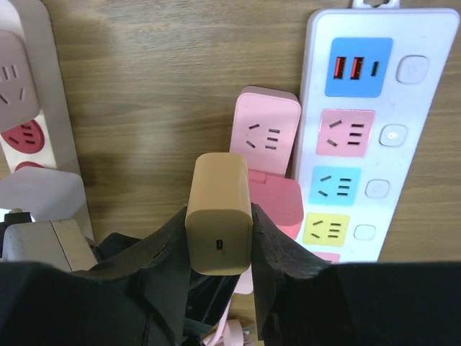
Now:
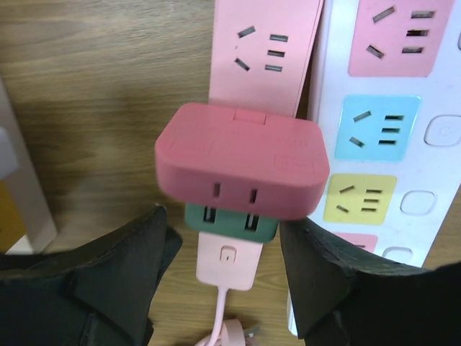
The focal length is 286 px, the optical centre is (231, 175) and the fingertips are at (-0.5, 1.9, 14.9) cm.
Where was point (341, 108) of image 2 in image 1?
[312, 173]
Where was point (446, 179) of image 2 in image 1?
[381, 218]
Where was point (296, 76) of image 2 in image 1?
[285, 152]
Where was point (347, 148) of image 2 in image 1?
[317, 197]
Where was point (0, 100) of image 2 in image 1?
[71, 152]
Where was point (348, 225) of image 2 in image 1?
[320, 246]
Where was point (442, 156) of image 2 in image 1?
[376, 204]
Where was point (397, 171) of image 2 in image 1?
[350, 212]
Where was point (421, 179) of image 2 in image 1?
[365, 217]
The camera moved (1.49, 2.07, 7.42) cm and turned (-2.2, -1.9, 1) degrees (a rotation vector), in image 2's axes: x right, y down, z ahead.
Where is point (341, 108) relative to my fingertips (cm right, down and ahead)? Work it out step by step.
Match in image 1: (312, 173)
Lens distortion: small
Without the rotation = (312, 173) rotated by (2.2, 1.9, -1) degrees = (322, 160)
Parallax in y = 160 - 108 = 52 px
Pixels from centre = 160 - 175 = -15 px
Depth = (focal length * move down - pixels from centre * move ahead) / parallax = (286 * 2.07 - (-15) * 7.42) / 52 = (592.02 - (-111.3)) / 52 = 703.32 / 52 = 13.5 cm
Right of the camera = (x - centre x) * depth / focal length = (341 - 231) * 13.5 / 286 = 5.2 cm
Down from the camera = (y - centre y) * depth / focal length = (108 - 175) * 13.5 / 286 = -3.2 cm
From the fingertips = (right, down, depth) - fingertips = (5.2, -3.2, 13.5) - (-0.5, 1.9, 14.9) = (5.7, -5.1, -1.4) cm
Between the fingers? no
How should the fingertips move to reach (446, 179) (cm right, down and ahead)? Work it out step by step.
Match in image 1: (381, 218)
Lens distortion: small
Without the rotation = (381, 218) rotated by (2.2, 1.9, -1) degrees = (393, 205)
Parallax in x = 393 - 446 = -53 px
Pixels from centre = 393 - 231 = 162 px
Depth = (focal length * move right - pixels from centre * move ahead) / parallax = (286 * 1.49 - 162 * 7.42) / (-53) = (426.14 - 1202.04) / (-53) = -775.9 / (-53) = 14.6 cm
Right of the camera ~ 11.2 cm
Down from the camera ~ 0.2 cm
From the fingertips = (right, down, depth) - fingertips = (11.2, 0.2, 14.6) - (-0.5, 1.9, 14.9) = (11.7, -1.7, -0.3) cm
Between the fingers? no
